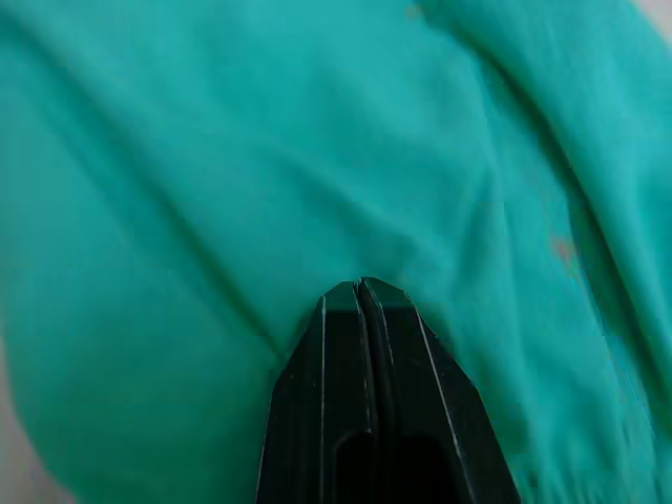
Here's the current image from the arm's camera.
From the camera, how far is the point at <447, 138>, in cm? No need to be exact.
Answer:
It's 10 cm away.
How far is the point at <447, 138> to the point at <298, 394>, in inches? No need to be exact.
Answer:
Somewhere around 3 in.
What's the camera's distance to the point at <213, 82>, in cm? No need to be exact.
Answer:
That's 10 cm.
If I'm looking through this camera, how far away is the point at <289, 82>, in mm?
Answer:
About 102 mm.
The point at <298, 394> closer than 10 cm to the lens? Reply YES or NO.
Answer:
YES
